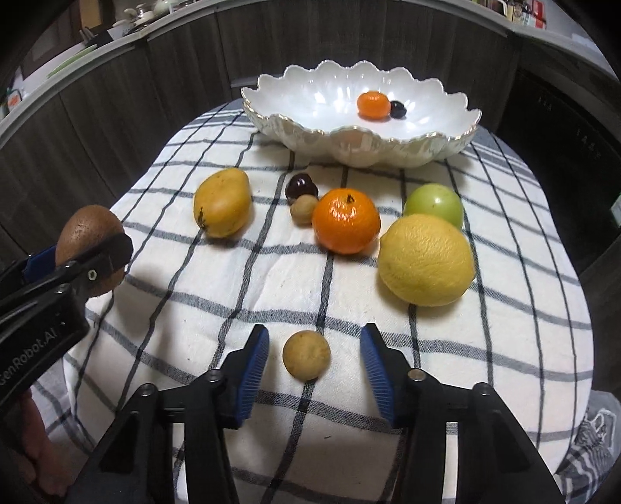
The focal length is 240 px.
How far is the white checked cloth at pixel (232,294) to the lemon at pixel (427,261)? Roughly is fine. Somewhere around 12 centimeters.
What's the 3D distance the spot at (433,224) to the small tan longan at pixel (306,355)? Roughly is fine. They're about 10 centimeters apart.
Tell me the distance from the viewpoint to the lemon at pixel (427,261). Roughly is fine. Around 11 centimeters.
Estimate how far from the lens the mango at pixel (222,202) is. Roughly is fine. 16 centimeters from the camera.
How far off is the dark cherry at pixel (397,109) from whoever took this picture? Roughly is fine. It's 27 centimeters away.
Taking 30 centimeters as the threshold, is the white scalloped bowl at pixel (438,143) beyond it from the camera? No.
